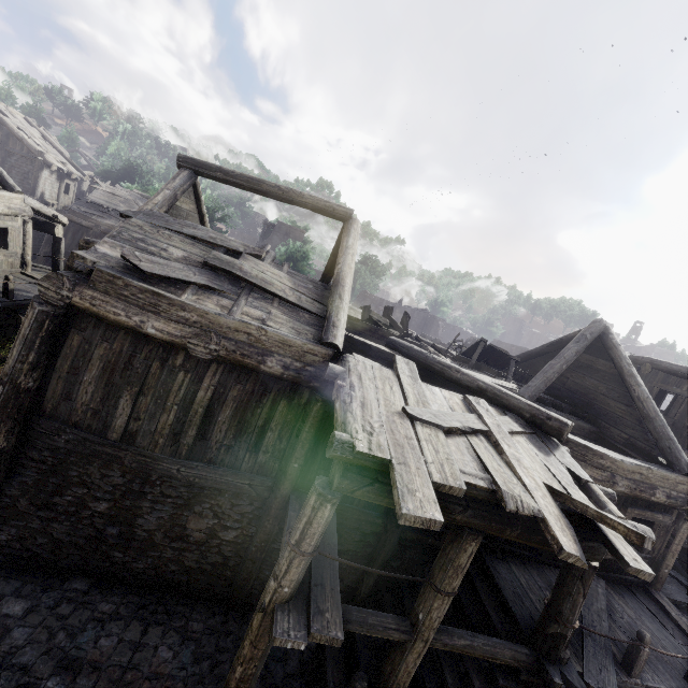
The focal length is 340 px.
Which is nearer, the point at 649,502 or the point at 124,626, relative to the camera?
the point at 124,626

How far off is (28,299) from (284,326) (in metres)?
11.3

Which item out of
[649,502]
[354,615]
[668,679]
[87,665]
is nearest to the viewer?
[354,615]

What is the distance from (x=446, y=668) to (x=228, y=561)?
4459 mm

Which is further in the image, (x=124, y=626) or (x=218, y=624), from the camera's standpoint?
(x=218, y=624)

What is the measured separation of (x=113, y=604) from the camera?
259 inches

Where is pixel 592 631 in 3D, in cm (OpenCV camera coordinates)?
(425, 491, 588)

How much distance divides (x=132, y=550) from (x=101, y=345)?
13.6ft

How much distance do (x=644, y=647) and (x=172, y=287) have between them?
34.3 feet

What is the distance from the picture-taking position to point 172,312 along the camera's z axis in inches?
237

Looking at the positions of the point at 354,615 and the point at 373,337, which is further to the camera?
the point at 373,337

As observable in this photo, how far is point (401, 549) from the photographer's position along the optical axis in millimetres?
7508

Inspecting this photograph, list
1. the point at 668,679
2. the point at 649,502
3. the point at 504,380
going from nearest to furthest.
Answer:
the point at 668,679 < the point at 649,502 < the point at 504,380

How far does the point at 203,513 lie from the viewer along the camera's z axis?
22.2 feet

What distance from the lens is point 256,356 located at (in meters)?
6.24

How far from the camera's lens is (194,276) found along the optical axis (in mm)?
6473

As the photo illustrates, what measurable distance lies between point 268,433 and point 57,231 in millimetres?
15987

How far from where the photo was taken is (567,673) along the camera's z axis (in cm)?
554

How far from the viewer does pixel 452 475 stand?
4.43 metres

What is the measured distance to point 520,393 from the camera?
32.5 ft

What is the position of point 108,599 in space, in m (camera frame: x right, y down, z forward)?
(-4.54, 4.92, 6.62)

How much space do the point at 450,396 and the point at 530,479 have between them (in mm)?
2158

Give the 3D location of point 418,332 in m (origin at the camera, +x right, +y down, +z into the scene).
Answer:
(10.91, -1.65, 50.22)
